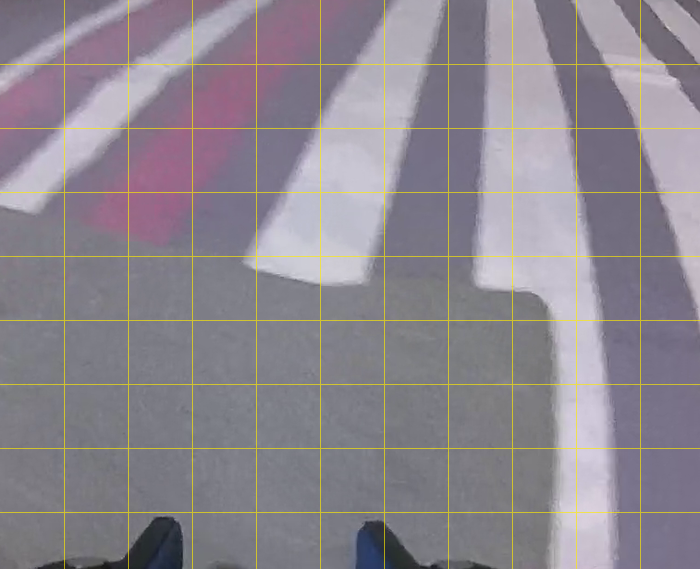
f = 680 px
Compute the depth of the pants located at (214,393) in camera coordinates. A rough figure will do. 240 mm
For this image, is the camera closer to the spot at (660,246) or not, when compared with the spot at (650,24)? yep
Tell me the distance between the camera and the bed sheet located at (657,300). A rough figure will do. 284 mm
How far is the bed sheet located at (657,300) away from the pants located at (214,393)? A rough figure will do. 194 mm
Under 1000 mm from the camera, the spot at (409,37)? yep
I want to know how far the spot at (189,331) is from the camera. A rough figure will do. 269 mm
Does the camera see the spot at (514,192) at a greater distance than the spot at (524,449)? yep
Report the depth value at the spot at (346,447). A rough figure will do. 219 mm
